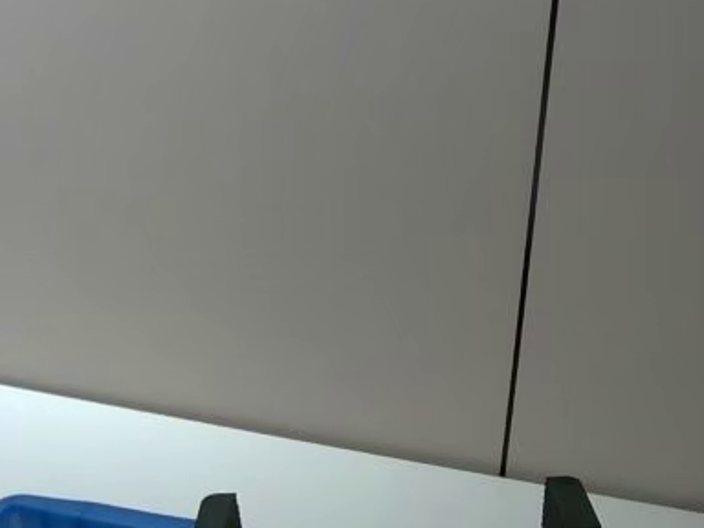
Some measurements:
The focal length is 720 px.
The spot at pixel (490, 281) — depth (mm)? The spot at pixel (490, 281) sits about 522 millimeters away.
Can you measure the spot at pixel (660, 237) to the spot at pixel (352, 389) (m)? roughly 0.262 meters
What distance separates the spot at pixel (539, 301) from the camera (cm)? It's 51.4 centimeters away.
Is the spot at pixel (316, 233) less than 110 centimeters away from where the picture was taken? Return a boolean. true
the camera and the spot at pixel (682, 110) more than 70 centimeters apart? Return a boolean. false
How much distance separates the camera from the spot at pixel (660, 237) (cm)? Looks like 47.5 centimeters.
